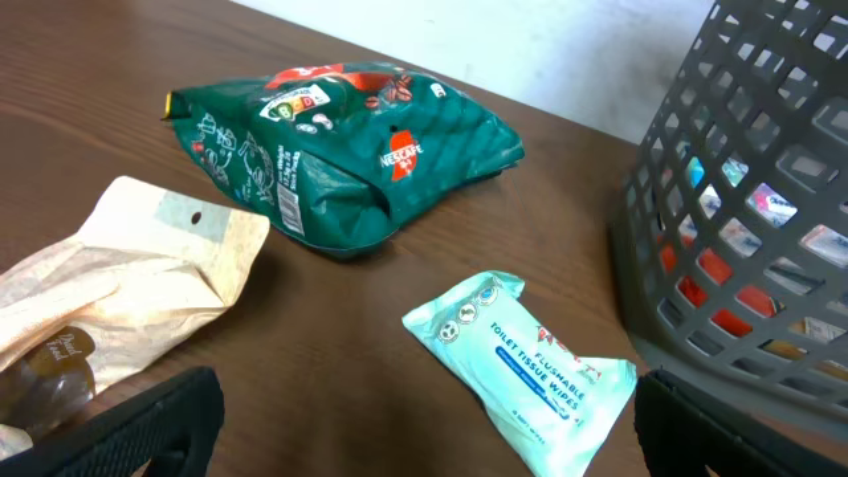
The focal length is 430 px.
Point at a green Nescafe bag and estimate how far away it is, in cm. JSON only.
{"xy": [337, 145], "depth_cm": 27.6}
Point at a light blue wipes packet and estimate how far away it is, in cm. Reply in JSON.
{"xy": [554, 395], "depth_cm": 22.0}
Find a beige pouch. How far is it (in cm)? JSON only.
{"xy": [115, 292], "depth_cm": 19.2}
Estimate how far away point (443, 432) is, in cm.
23.4
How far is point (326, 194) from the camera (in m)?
0.256
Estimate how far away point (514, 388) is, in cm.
22.6
